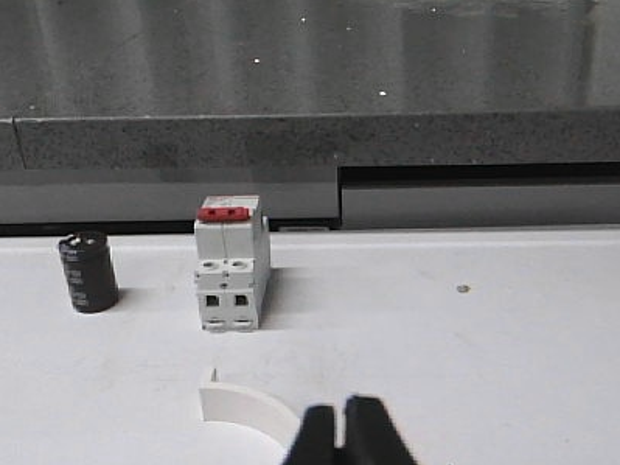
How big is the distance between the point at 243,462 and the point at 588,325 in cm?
22.5

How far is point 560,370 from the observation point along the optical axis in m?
0.420

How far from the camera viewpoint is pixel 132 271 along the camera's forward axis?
21.92 inches

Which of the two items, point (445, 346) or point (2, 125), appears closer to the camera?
point (445, 346)

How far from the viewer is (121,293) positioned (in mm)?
530

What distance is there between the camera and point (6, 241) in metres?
0.614

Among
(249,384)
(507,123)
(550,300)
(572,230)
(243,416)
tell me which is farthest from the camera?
(572,230)

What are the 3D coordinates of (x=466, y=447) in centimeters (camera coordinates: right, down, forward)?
(7.7, 10.5, 37.1)

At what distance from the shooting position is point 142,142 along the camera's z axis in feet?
1.837

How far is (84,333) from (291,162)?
0.186 m

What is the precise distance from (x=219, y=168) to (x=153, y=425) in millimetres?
225

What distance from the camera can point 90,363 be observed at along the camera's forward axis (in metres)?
0.459

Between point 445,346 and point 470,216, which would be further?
point 470,216

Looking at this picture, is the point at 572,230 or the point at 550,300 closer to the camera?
the point at 550,300

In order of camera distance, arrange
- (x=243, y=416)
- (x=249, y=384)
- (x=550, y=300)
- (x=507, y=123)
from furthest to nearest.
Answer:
(x=507, y=123), (x=550, y=300), (x=249, y=384), (x=243, y=416)

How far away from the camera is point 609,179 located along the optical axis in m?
0.568

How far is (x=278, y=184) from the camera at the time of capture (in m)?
0.589

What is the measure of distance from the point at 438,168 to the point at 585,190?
0.361 feet

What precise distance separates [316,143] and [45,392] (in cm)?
24.5

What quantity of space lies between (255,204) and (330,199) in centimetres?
12.3

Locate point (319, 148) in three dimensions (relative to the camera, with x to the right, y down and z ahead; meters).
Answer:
(0.007, -0.060, 0.552)

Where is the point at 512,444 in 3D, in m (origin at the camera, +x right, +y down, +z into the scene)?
(0.099, 0.104, 0.371)

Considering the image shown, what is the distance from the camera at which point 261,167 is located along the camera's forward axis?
56.7 centimetres
